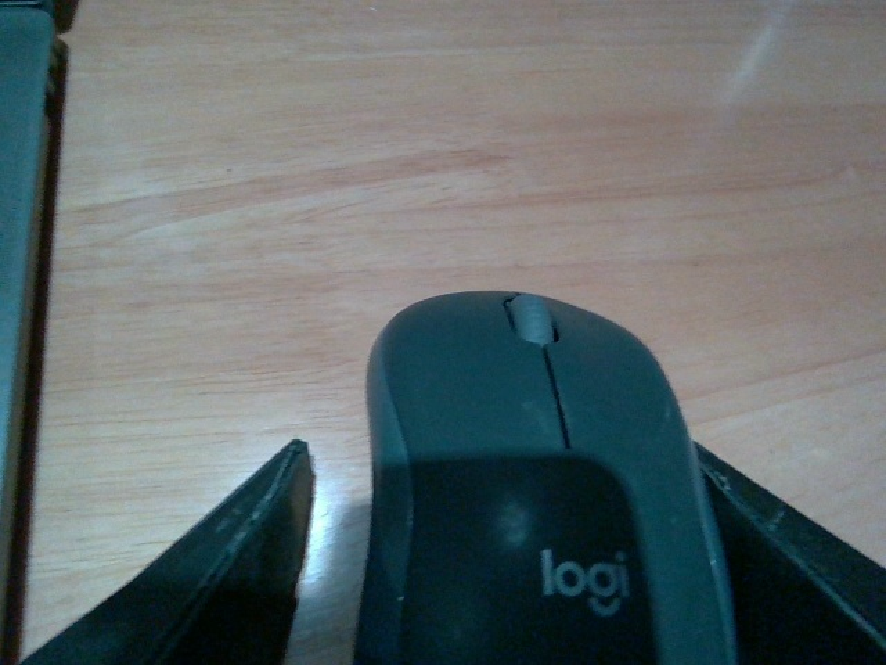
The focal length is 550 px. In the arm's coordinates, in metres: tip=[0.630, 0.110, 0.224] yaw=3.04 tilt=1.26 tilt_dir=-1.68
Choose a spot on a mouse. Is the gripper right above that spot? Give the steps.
Mouse: at (525, 402)
Spot straight below the gripper: (486, 462)
Error right in the image ~ 0.004 m
Error up in the image ~ -0.001 m
Image right, in the arm's axes = (cos(yaw), sin(yaw)) = (cos(3.04), sin(3.04)) = (-0.995, 0.101)
Image up, in the arm's axes = (-sin(yaw), cos(yaw)) = (-0.101, -0.995)
Move = error right * image right + error up * image up = 0.004 * (-0.995, 0.101) + (-0.001) * (-0.101, -0.995) = (-0.004, 0.001) m
Goal = tip + move = (0.630, 0.110) + (-0.004, 0.001) = (0.626, 0.111) m
Length of the move = sqrt((-0.004)**2 + 0.001**2) = 0.004 m
Lined up (within 0.02 m)? 0.004 < 0.02, so yes
